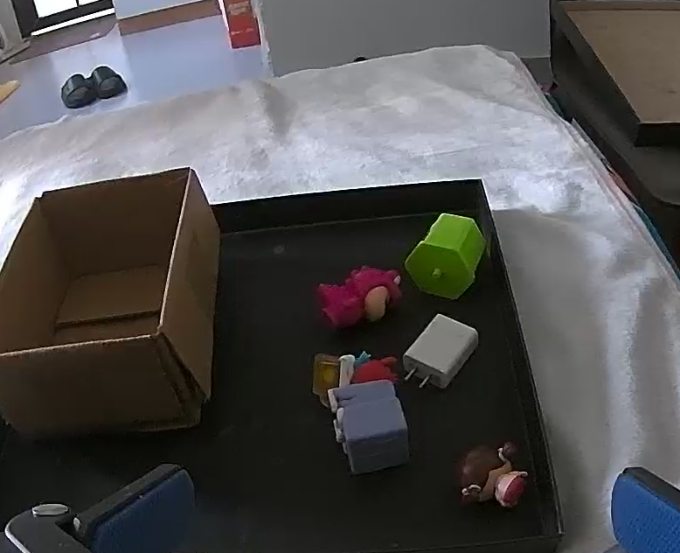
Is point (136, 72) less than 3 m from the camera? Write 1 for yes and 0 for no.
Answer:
1
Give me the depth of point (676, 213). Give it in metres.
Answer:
About 0.595 m
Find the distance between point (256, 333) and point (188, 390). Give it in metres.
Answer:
About 0.096 m
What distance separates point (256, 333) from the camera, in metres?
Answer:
About 0.497 m
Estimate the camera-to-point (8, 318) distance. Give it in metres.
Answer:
About 0.450 m
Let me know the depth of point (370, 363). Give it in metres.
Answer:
About 0.425 m
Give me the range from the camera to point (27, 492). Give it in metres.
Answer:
About 0.402 m
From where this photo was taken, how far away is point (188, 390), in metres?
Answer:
About 0.413 m
